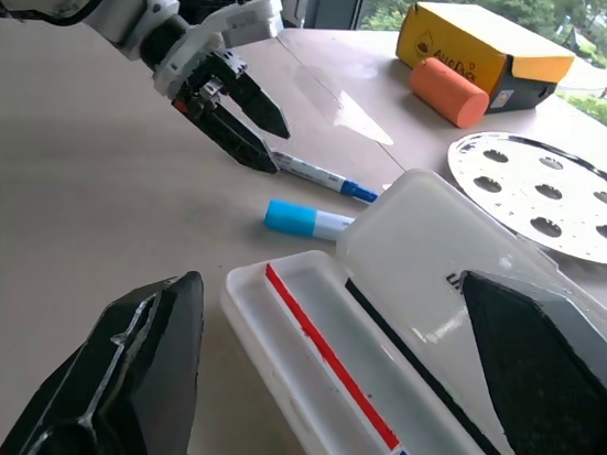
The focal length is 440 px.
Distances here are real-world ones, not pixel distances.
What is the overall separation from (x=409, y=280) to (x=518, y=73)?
38.2cm

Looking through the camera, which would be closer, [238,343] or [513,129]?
[238,343]

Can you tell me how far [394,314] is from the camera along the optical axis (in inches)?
10.21

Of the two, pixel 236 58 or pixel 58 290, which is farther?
pixel 236 58

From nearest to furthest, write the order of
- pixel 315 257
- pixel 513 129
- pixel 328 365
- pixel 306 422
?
pixel 306 422, pixel 328 365, pixel 315 257, pixel 513 129

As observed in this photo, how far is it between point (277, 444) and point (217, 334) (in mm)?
71

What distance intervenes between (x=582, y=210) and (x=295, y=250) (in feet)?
0.917

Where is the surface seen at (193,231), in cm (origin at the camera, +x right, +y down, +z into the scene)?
(-7.9, 0.3, 30.8)

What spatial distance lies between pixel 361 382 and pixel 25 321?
0.630 ft

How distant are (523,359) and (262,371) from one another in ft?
0.581

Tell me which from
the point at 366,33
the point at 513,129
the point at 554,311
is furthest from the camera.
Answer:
the point at 366,33

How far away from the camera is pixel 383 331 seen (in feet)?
0.865

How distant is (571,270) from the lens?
0.348 metres

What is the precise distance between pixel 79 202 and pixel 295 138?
207 mm

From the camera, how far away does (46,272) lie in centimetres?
25.9

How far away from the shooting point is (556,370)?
68 millimetres

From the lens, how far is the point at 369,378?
0.788 feet

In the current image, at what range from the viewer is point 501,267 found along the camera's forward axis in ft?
0.789

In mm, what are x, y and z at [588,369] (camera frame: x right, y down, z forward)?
(41, 21, 63)

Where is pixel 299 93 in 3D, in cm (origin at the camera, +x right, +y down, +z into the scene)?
(-0.5, -15.4, 50.2)

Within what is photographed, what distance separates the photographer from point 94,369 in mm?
60

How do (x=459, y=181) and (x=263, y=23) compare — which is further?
(x=459, y=181)

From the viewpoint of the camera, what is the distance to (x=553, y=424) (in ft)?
0.226
